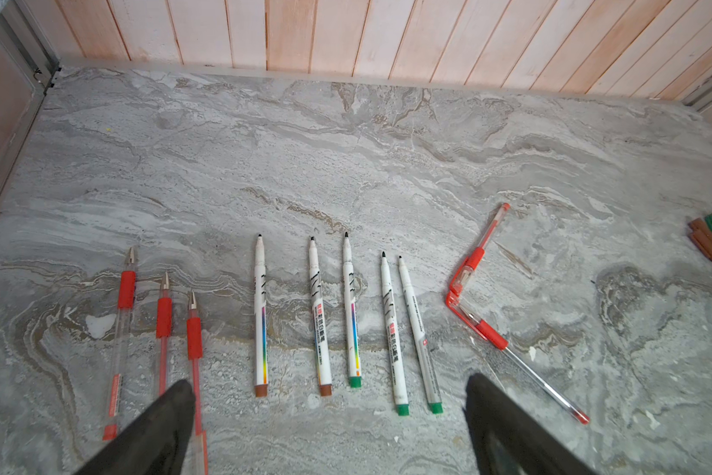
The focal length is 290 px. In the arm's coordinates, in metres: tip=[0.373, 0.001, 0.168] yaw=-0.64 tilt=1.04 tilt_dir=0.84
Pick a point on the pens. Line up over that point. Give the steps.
Pens: pixel (321, 317)
Spot straight below the gripper: (297, 411)
Gap right in the image ≈ 0.016 m
Gap up in the image ≈ 0.066 m
Image right, in the arm's axes = (cos(yaw), sin(yaw)) = (cos(-0.64), sin(-0.64)) = (0.802, -0.597)
Image up, in the arm's axes = (-sin(yaw), cos(yaw)) = (0.597, 0.802)
Move = gap right · image right + gap up · image up = 0.016 · (0.802, -0.597) + 0.066 · (0.597, 0.802) = (0.052, 0.043) m
New position = tip + move = (0.373, 0.001) + (0.052, 0.043) = (0.425, 0.044) m
Distance to move = √(0.052² + 0.043²) = 0.067 m
Lined up to begin with (within 0.02 m)? 0.067 ≥ 0.02, so no
